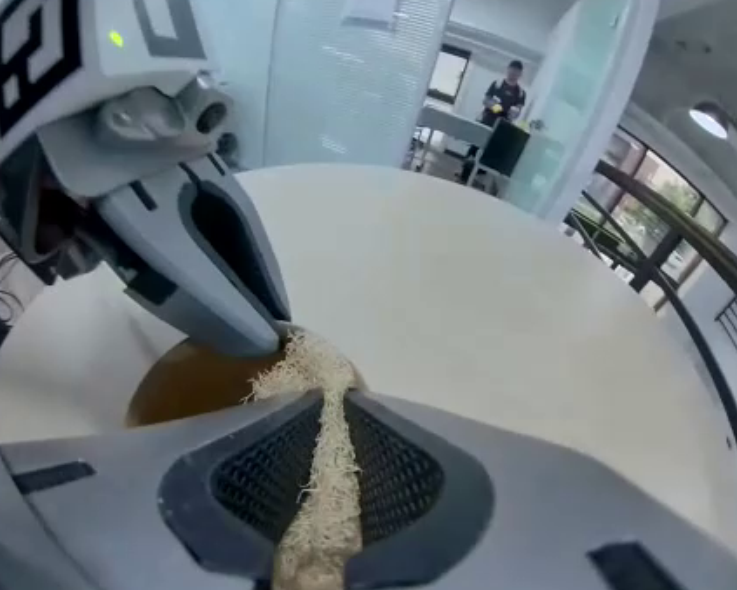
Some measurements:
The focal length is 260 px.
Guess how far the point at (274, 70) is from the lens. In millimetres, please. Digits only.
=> 1258
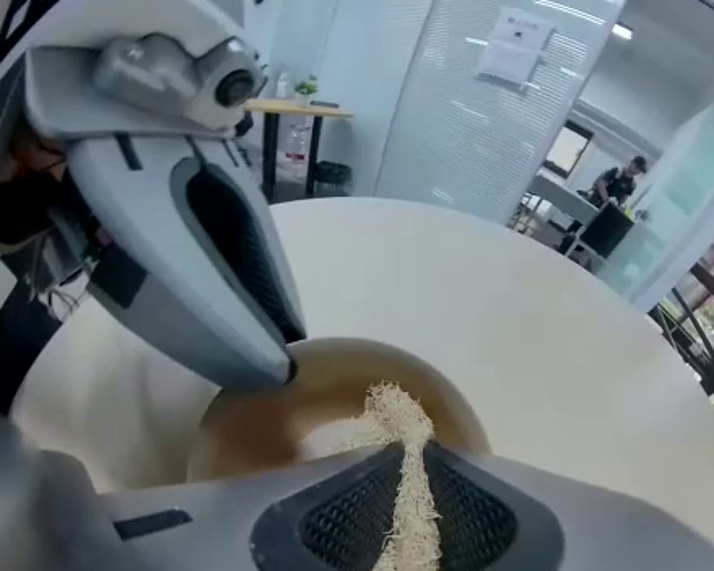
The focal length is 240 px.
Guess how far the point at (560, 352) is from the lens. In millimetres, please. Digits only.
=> 200
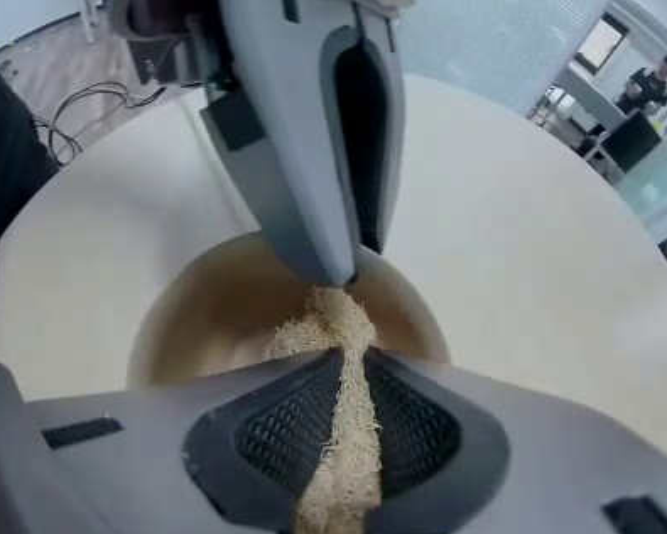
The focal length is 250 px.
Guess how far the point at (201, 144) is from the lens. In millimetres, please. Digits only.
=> 181
